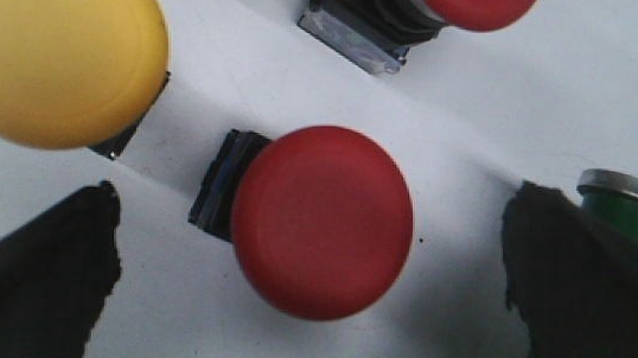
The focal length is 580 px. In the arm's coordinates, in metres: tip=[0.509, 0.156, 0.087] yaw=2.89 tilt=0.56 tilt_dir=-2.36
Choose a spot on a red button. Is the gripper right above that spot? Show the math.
Red button: pixel (323, 202)
Where the gripper would land: (311, 258)
Error right in the image: about 0.002 m
Error up in the image: about 0.012 m
Image right, in the arm's axes = (cos(yaw), sin(yaw)) = (cos(2.89), sin(2.89)) = (-0.969, 0.249)
Image up, in the arm's axes = (-sin(yaw), cos(yaw)) = (-0.249, -0.969)
Move = error right * image right + error up * image up = 0.002 * (-0.969, 0.249) + 0.012 * (-0.249, -0.969) = (-0.005, -0.011) m
Target = tip + move = (0.509, 0.156) + (-0.005, -0.011) = (0.504, 0.145) m
Distance to move = sqrt((-0.005)^2 + (-0.011)^2) = 0.012 m
Lined up (within 0.02 m)? 0.012 < 0.02, so yes
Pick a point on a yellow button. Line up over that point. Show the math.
Yellow button: pixel (57, 42)
Where the gripper would land: (311, 258)
Error right in the image: about -0.050 m
Error up in the image: about 0.040 m
Image right, in the arm's axes = (cos(yaw), sin(yaw)) = (cos(2.89), sin(2.89)) = (-0.969, 0.249)
Image up, in the arm's axes = (-sin(yaw), cos(yaw)) = (-0.249, -0.969)
Move = error right * image right + error up * image up = -0.050 * (-0.969, 0.249) + 0.040 * (-0.249, -0.969) = (0.038, -0.051) m
Target = tip + move = (0.509, 0.156) + (0.038, -0.051) = (0.547, 0.105) m
Distance to move = sqrt(0.038^2 + (-0.051)^2) = 0.064 m
Lined up already (within 0.02 m)? 0.064 >= 0.02, so no
